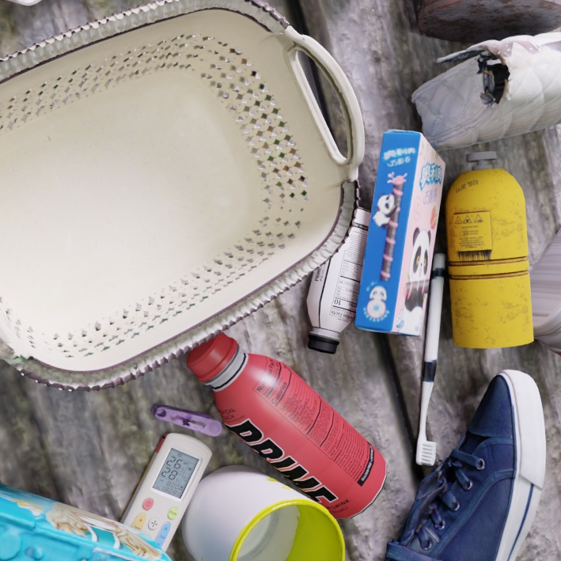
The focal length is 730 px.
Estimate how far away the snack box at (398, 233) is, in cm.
58.3
